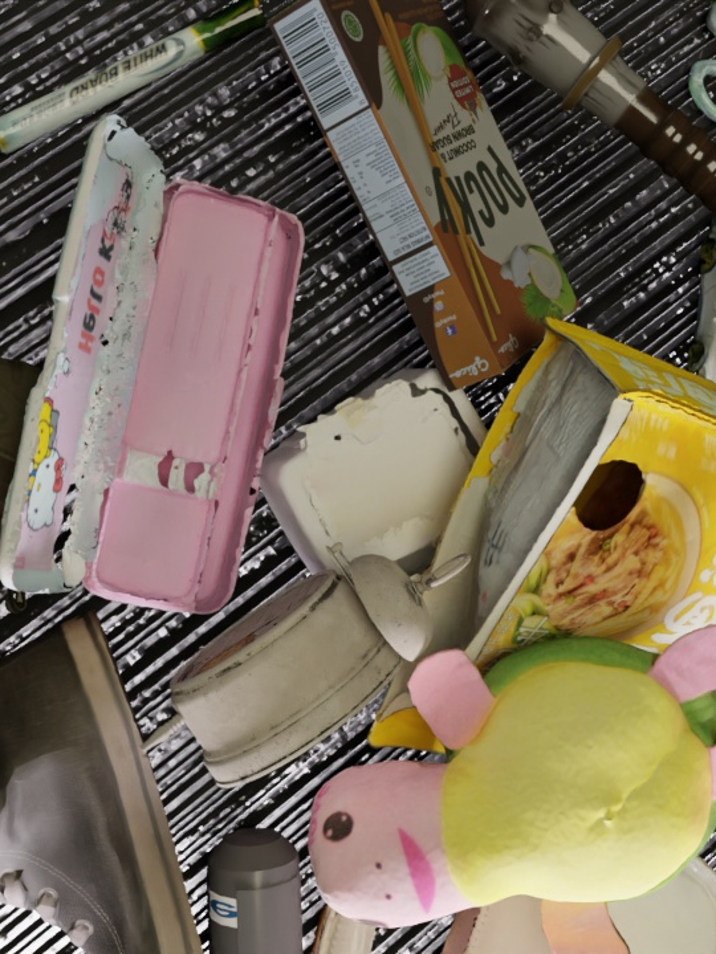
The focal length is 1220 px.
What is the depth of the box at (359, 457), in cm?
59.7
